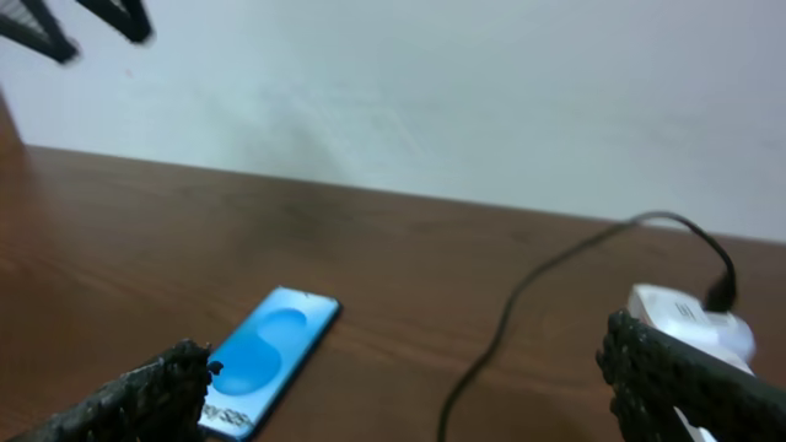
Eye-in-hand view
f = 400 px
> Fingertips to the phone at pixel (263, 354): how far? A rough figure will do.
27 centimetres
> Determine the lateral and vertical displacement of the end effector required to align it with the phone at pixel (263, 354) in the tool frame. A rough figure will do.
11 centimetres to the left and 17 centimetres down
